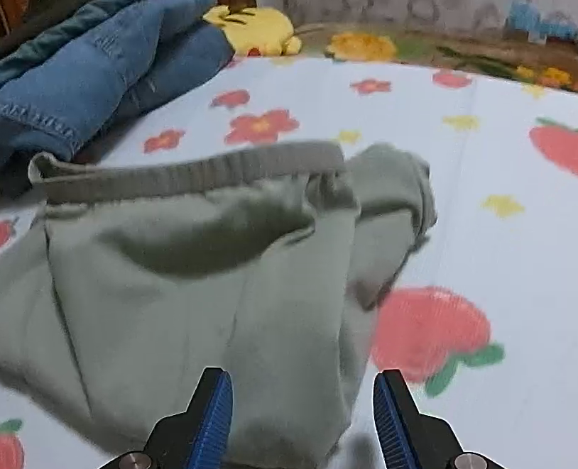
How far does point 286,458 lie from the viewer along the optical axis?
4.68 inches

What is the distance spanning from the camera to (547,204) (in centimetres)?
21.3

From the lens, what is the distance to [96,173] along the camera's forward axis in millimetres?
193

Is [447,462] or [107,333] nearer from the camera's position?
[447,462]

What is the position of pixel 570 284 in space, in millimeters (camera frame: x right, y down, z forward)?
(127, 20, 171)

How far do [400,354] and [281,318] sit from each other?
53 millimetres

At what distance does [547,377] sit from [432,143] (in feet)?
0.560

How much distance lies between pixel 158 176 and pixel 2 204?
205mm

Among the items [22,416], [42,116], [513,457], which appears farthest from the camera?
[42,116]

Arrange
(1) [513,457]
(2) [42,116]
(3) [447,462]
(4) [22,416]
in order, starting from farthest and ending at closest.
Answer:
(2) [42,116], (4) [22,416], (1) [513,457], (3) [447,462]

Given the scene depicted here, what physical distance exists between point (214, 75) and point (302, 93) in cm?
11.4

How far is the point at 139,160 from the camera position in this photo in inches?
11.93

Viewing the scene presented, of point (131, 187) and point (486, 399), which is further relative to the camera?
point (131, 187)

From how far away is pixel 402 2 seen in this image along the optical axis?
1823 millimetres

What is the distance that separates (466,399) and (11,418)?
18.6cm

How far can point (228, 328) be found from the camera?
0.506ft

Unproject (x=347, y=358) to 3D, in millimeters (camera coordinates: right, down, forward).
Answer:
(19, 41, 142)

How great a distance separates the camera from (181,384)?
0.467 feet

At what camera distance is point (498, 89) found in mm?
327

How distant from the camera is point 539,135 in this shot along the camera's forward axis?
0.877 ft

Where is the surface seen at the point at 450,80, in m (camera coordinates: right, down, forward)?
(0.135, -0.133, 0.345)

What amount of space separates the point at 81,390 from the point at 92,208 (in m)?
0.084

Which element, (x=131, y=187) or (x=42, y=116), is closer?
(x=131, y=187)
